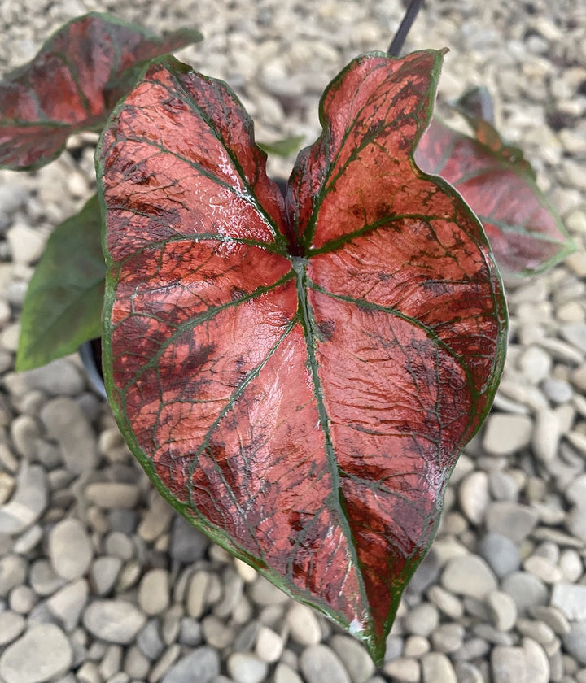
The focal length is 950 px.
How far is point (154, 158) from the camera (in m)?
0.28
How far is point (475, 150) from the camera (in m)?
0.38
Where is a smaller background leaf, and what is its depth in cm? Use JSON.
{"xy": [65, 291], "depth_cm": 37.3}
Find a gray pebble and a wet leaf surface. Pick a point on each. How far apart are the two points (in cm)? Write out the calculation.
Gray pebble: pixel (48, 380), depth: about 41.7 cm
Wet leaf surface: pixel (299, 328), depth: about 28.3 cm
Offset across the image: about 11.1 cm
Depth offset = 41.7 - 28.3 = 13.4 cm
Total distance = sqrt(offset across the image^2 + depth offset^2) = sqrt(11.1^2 + 13.4^2) = 17.4 cm
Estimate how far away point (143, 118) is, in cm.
27.5
